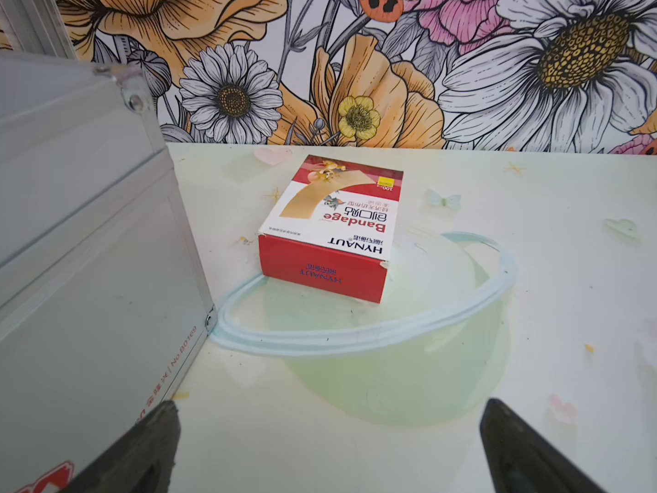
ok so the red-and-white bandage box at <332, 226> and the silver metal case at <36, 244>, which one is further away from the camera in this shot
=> the red-and-white bandage box
